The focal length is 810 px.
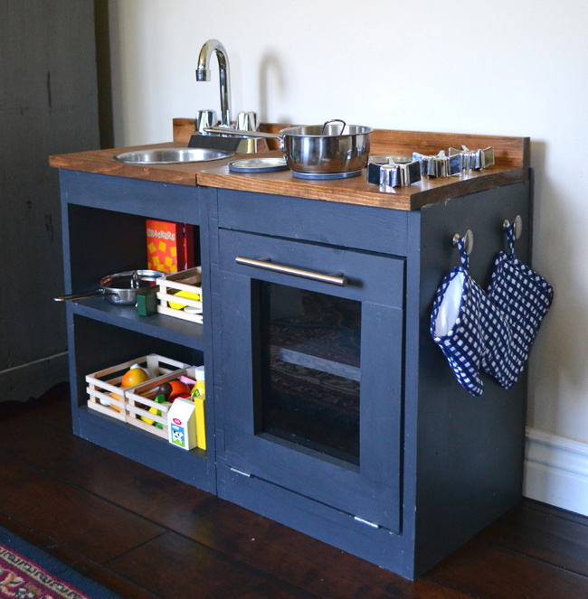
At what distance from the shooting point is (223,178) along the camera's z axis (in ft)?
5.77

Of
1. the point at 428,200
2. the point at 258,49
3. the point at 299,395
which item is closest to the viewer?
the point at 428,200

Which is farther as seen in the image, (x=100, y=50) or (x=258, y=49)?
(x=100, y=50)

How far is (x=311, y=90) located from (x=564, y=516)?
1.26 m

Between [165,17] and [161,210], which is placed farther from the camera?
[165,17]

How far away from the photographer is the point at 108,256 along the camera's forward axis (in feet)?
7.67

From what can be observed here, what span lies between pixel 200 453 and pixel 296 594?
1.69 ft

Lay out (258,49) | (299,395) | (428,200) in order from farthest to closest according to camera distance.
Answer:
(258,49) > (299,395) > (428,200)

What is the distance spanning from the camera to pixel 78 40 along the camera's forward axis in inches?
99.2

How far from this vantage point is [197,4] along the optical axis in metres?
2.38

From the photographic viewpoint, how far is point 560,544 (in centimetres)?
177

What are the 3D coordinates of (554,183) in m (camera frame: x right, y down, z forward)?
(0.58, -0.26, 1.79)

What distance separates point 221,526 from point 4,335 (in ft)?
3.47

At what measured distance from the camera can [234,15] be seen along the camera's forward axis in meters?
2.30

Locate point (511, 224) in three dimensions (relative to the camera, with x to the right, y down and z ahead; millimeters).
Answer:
(472, -163, 1751)

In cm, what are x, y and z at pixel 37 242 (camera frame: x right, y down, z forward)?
(-81, -18, 254)

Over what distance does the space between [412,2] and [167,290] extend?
964 millimetres

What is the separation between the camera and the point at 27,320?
256cm

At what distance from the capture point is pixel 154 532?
183 centimetres

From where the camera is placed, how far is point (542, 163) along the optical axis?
180 cm

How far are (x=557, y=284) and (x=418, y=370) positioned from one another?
51 centimetres

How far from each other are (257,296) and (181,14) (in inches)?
43.1

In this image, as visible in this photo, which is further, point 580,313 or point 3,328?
point 3,328
